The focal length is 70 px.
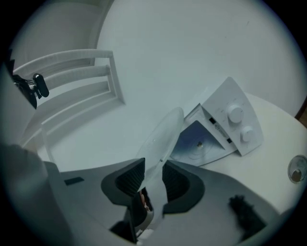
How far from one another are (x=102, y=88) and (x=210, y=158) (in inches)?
52.56

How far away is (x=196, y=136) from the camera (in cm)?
46.6

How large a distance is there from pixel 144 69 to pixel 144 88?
0.161 metres

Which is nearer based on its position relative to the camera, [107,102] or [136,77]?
[136,77]

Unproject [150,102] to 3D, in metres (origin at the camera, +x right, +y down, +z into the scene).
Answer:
(-0.040, -0.200, 0.671)

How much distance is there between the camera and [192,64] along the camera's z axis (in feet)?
1.162

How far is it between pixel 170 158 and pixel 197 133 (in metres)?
0.256

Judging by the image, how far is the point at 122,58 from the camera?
1.848ft

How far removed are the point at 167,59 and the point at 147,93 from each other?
13.27 inches

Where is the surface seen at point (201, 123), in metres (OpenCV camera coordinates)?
(0.144, -0.001, 0.199)

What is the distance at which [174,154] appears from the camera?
45.2 cm

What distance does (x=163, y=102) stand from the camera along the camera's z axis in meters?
0.606

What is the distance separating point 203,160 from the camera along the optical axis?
0.267 metres

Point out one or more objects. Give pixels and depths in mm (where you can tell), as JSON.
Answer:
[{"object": "plate", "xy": [165, 132]}, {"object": "cavity floor", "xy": [197, 144], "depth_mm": 392}]

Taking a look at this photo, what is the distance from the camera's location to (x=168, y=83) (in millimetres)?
498

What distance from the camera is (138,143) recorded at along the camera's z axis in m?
0.635

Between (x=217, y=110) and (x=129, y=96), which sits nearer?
(x=217, y=110)

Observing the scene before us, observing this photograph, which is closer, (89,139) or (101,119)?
(89,139)
